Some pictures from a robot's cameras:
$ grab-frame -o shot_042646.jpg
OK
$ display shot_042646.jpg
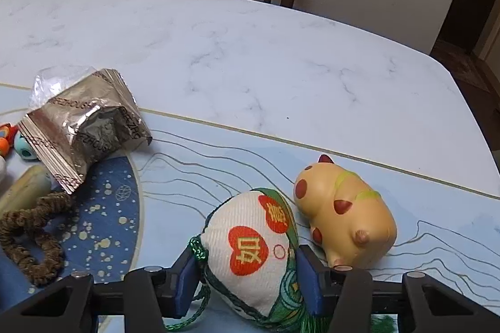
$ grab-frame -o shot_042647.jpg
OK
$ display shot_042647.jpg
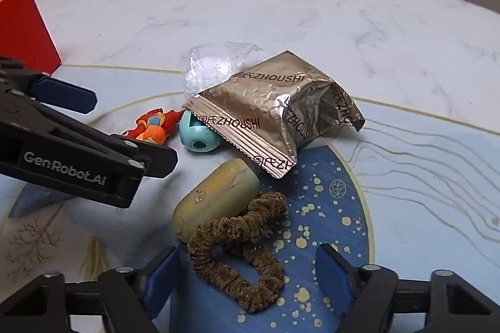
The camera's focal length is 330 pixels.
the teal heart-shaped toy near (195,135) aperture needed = 1.9 cm.
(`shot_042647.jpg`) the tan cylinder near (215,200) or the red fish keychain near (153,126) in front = The tan cylinder.
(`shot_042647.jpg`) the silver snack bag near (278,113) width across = 7.0 cm.
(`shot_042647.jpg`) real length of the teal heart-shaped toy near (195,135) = 2.8 cm.
